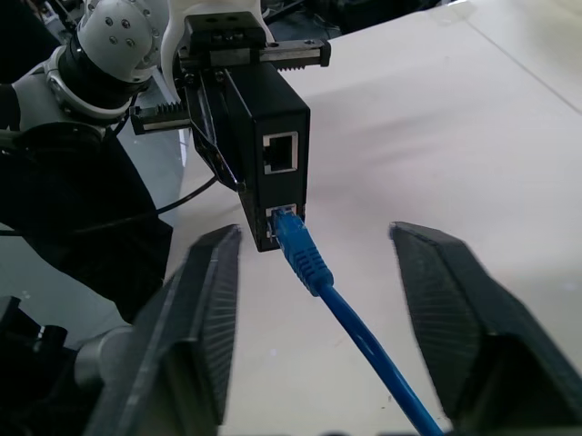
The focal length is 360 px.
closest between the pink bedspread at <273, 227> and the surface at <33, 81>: no pink bedspread in this image
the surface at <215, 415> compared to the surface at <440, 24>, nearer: the surface at <215, 415>
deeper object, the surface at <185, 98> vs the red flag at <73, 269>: not in the image
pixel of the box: <270, 150>
